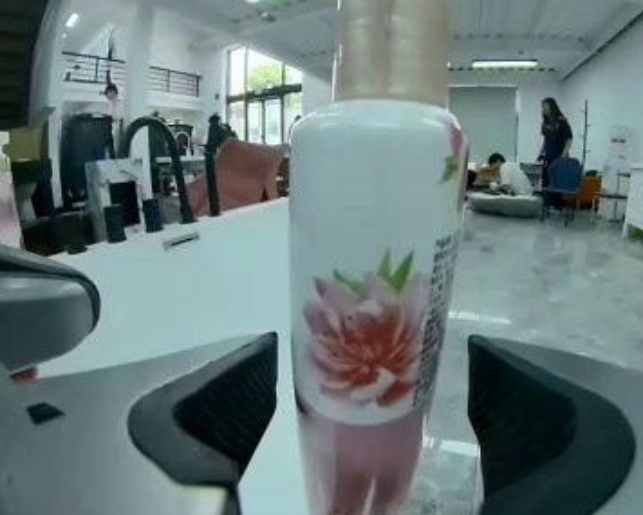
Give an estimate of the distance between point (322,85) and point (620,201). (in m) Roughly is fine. 5.2 m
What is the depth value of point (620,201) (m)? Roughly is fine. 2.1 m
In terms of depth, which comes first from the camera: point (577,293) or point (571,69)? point (577,293)
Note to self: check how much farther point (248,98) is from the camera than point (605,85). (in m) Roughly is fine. 2.8 m
